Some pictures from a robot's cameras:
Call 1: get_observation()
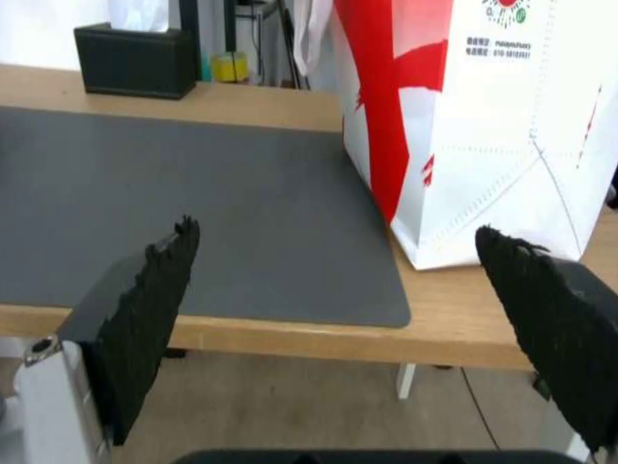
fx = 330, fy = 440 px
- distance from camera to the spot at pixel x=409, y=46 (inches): 11.1
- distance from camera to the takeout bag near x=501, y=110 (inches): 11.1
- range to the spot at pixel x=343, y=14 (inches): 13.5
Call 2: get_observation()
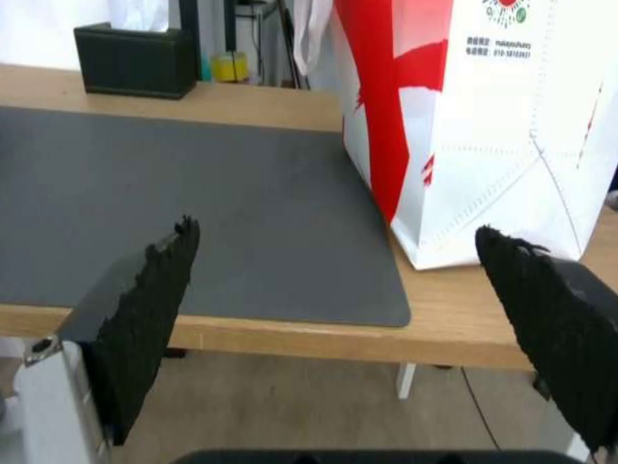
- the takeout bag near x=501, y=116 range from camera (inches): 11.1
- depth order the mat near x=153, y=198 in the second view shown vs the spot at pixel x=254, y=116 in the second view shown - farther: spot at pixel x=254, y=116 in the second view shown
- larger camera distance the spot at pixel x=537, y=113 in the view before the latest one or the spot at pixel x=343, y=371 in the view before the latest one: spot at pixel x=343, y=371 in the view before the latest one
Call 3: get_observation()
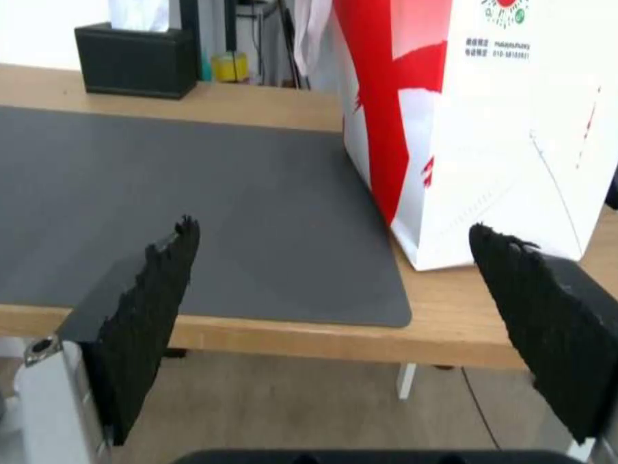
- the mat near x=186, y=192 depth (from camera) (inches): 16.7
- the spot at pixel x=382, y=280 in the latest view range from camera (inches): 12.7
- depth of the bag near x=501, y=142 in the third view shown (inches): 11.4
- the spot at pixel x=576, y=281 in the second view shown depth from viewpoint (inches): 3.4
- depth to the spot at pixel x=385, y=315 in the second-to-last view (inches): 11.4
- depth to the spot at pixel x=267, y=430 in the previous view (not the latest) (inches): 45.7
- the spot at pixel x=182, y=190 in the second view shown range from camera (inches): 16.7
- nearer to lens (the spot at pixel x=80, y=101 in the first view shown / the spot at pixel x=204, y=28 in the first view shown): spot at pixel x=80, y=101 in the first view shown
